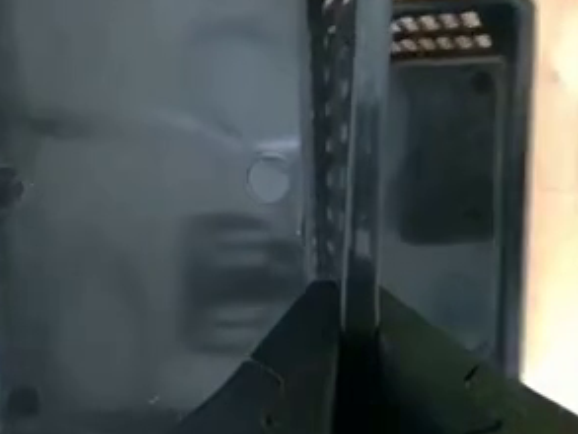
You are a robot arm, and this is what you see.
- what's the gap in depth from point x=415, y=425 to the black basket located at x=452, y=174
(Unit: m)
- 0.184 m
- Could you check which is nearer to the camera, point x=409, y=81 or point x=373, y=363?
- point x=373, y=363
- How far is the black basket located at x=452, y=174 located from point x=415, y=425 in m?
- 0.195 m
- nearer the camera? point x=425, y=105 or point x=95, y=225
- point x=95, y=225
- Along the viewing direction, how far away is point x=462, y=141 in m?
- 0.250 m
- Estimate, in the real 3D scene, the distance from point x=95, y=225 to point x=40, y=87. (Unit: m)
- 0.039 m
